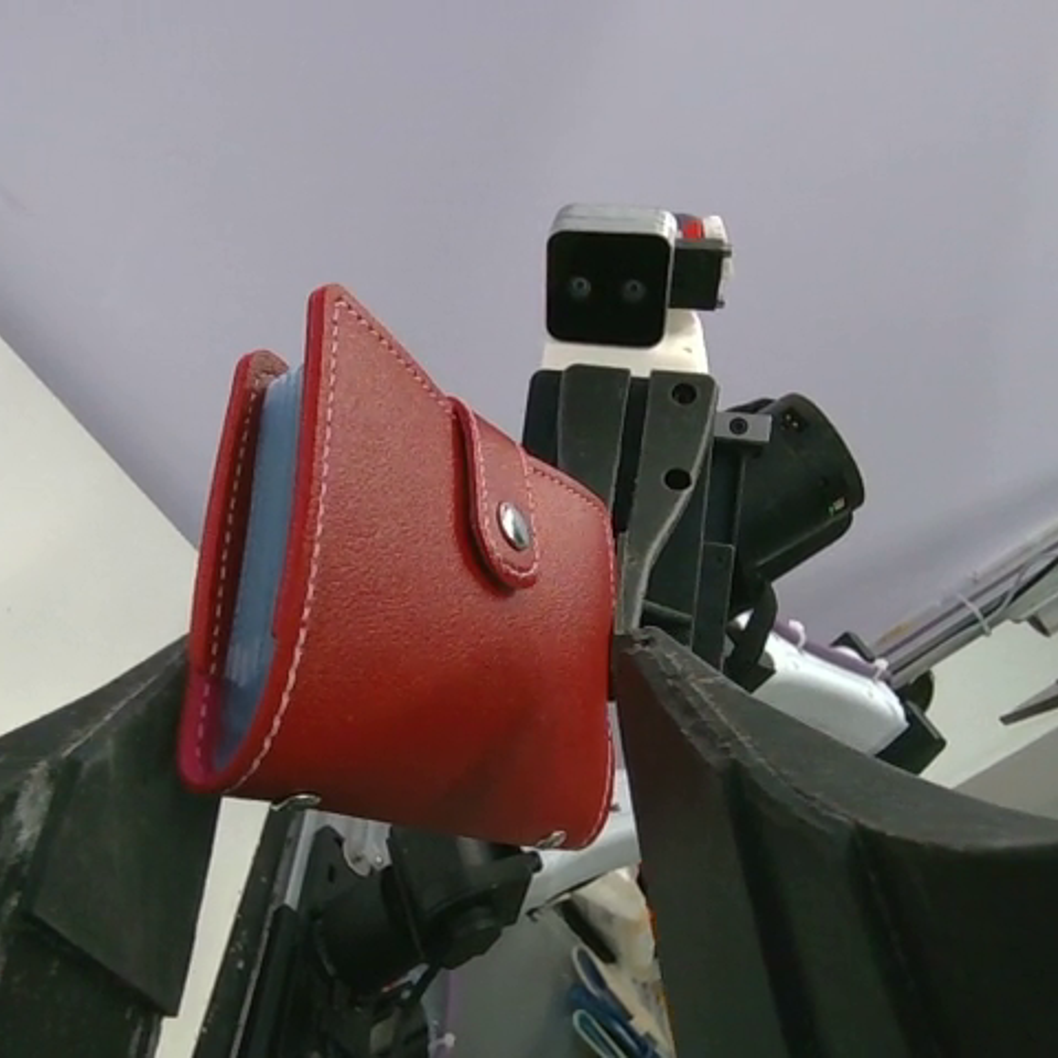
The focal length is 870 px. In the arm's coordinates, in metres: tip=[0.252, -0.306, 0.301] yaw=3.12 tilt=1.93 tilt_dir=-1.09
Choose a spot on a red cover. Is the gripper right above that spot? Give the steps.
Red cover: at (435, 693)
Going straight down, the gripper lands at: (431, 648)
Gap right in the picture ~ 0.002 m
Gap up in the picture ~ -0.015 m
Picture right, in the arm's axes = (cos(yaw), sin(yaw)) = (cos(3.12), sin(3.12)) = (-1.000, 0.022)
Picture up, in the arm's axes = (-sin(yaw), cos(yaw)) = (-0.022, -1.000)
Move = gap right * picture right + gap up * picture up = 0.002 * (-1.000, 0.022) + (-0.015) * (-0.022, -1.000) = (-0.002, 0.015) m
New position = tip + move = (0.252, -0.306) + (-0.002, 0.015) = (0.250, -0.291) m
Distance to move = sqrt((-0.002)**2 + 0.015**2) = 0.015 m
Lined up (within 0.02 m)? 0.015 < 0.02, so yes
